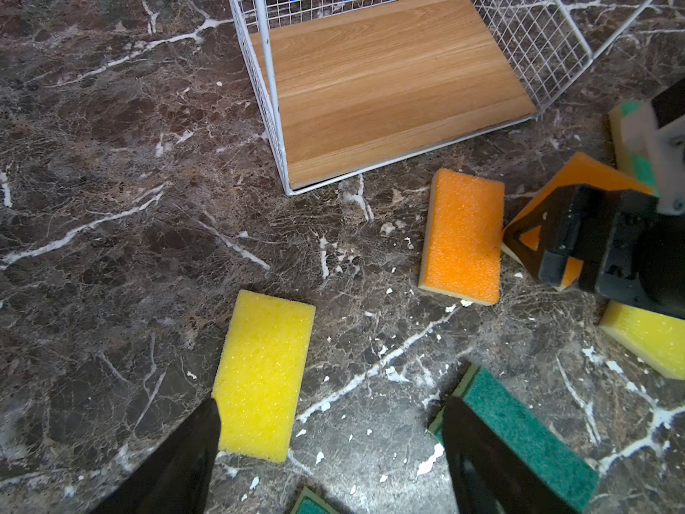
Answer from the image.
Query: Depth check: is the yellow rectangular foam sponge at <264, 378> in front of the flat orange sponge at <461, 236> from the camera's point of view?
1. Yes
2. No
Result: 1
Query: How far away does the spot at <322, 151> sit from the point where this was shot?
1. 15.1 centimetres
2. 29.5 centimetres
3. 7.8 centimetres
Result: 2
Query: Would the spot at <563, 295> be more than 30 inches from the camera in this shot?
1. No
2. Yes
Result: 1
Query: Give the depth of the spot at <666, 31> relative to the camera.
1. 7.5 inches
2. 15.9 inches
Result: 2
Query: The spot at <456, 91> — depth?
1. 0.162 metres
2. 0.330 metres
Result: 2
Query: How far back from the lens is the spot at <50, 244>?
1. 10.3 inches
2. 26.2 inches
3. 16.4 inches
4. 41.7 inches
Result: 1
